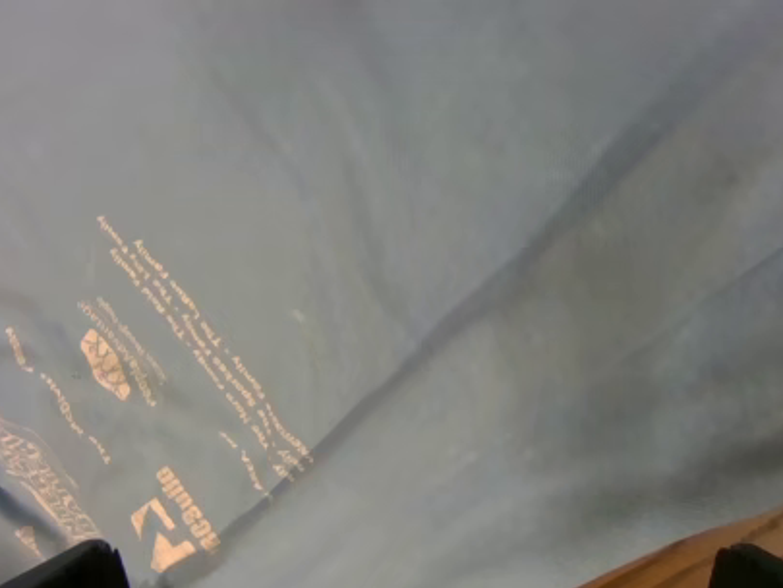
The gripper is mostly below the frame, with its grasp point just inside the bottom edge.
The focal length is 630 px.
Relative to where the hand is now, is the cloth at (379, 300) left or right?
It's left for the cloth at (379, 300).
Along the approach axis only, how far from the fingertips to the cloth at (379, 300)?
Around 138 mm to go.
